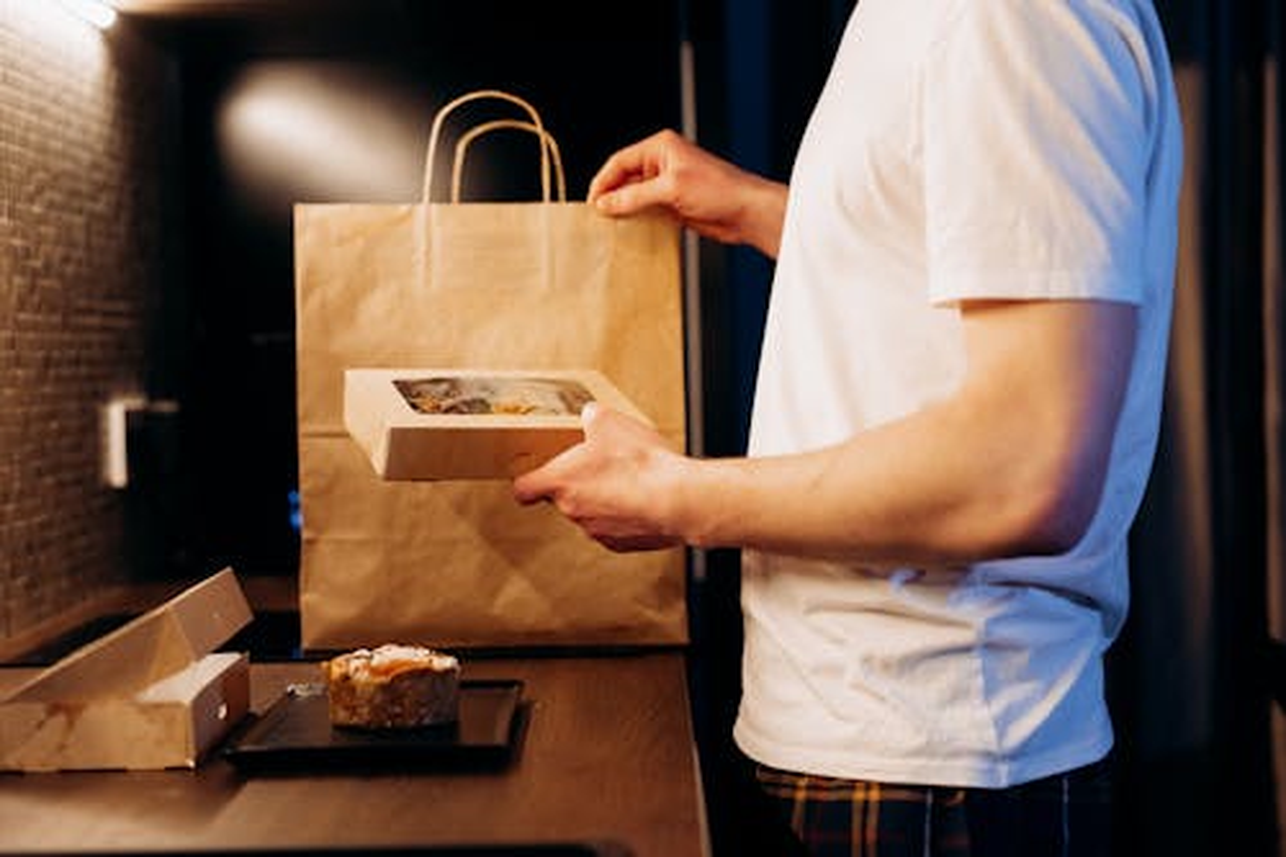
- The black tray near x=379, y=750 or the brown paper bag near x=477, y=322: which one's larger?
- the brown paper bag
- The brown paper bag near x=477, y=322 width? Answer in feet.
- 1.0 feet
- Need to know the nearer one: the brown paper bag near x=477, y=322 or the black tray near x=379, y=750.
- the black tray
